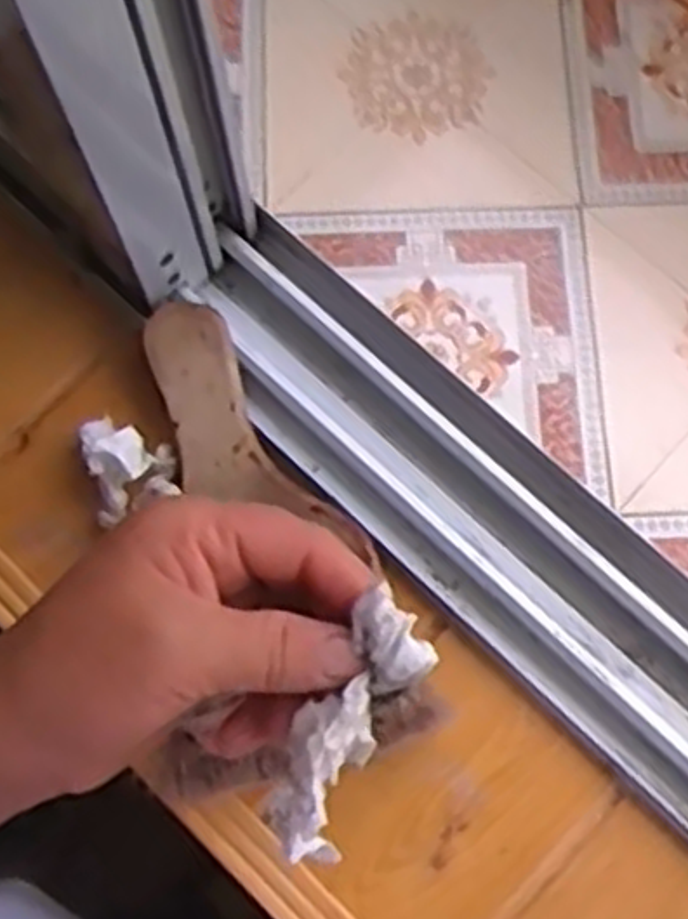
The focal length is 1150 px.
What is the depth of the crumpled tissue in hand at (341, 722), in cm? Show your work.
Endpoints: (411, 612), (287, 858)
True span ~ 7.6 cm
Span in pixels = sqrt((411 - 287)**2 + (858 - 612)**2) = 275 px
Depth = focal length * true span / span in pixels = 1150 * 7.6 / 275 = 31.8 cm
